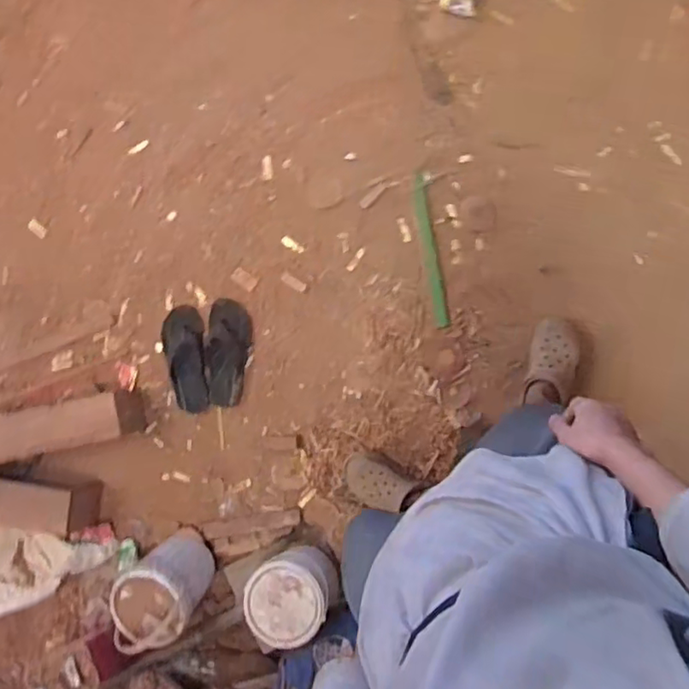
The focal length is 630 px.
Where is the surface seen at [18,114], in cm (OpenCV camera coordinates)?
(-91.3, -64.3, 175.1)

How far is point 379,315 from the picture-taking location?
62.47 inches

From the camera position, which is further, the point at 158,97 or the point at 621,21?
the point at 158,97

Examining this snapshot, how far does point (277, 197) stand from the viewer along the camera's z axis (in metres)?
1.62

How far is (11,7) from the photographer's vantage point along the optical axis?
1758 millimetres

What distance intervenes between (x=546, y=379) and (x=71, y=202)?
1.33 m

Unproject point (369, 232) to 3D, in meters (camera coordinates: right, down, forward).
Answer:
(0.065, -0.285, 1.600)

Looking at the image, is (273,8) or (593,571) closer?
(593,571)

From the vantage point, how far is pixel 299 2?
1.63 meters

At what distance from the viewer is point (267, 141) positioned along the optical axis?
162.7cm

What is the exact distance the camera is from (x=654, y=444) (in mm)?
1567

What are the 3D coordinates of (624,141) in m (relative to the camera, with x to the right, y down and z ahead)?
(0.709, -0.514, 1.584)

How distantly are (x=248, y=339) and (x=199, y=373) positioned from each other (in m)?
0.15

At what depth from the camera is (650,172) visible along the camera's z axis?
1.51 m

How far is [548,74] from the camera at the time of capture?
1.59m

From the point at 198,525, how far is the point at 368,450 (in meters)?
0.50

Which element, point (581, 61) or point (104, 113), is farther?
point (104, 113)

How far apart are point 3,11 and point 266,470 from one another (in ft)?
4.86

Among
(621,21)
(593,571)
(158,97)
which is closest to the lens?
(593,571)

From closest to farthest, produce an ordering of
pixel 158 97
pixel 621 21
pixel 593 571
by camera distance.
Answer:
1. pixel 593 571
2. pixel 621 21
3. pixel 158 97

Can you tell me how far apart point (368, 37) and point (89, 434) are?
4.029 feet

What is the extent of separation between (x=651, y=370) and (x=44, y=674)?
160.3 centimetres

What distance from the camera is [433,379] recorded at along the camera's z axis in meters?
1.56
